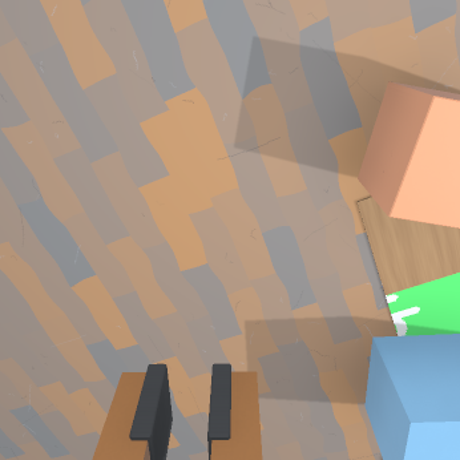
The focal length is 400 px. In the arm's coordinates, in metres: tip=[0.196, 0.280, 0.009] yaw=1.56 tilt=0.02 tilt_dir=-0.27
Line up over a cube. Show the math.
Cube: at (451, 157)
Spot straight below the gripper: (211, 239)
Gap right in the image ≈ 0.082 m
Gap up in the image ≈ 0.051 m
Image right, in the arm's axes = (cos(yaw), sin(yaw)) = (cos(1.56), sin(1.56)) = (0.011, 1.000)
Image up, in the arm's axes = (-sin(yaw), cos(yaw)) = (-1.000, 0.011)
Move = gap right × image right + gap up × image up = 0.082 × (0.011, 1.000) + 0.051 × (-1.000, 0.011) = (-0.050, 0.083) m
Target = tip + move = (0.196, 0.280) + (-0.050, 0.083) = (0.146, 0.363) m
Distance to move = √((-0.050)² + 0.083²) = 0.097 m
Lined up to begin with (within 0.02 m)? 0.097 ≥ 0.02, so no
